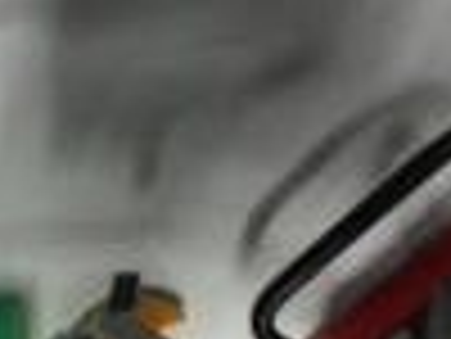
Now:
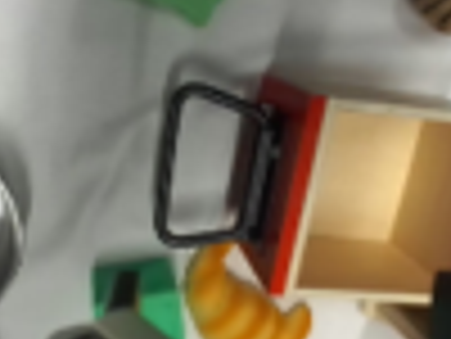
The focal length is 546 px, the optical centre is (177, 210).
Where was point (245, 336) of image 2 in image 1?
out of view
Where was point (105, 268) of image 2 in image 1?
out of view
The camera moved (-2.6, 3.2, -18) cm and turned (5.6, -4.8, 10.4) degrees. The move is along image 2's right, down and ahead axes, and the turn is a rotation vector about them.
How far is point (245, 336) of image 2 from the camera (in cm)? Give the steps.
In image 1: out of view, so can't triangulate
Depth ≈ 39.9 cm
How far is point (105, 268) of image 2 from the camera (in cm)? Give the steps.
In image 1: out of view, so can't triangulate
Depth ≈ 38.3 cm
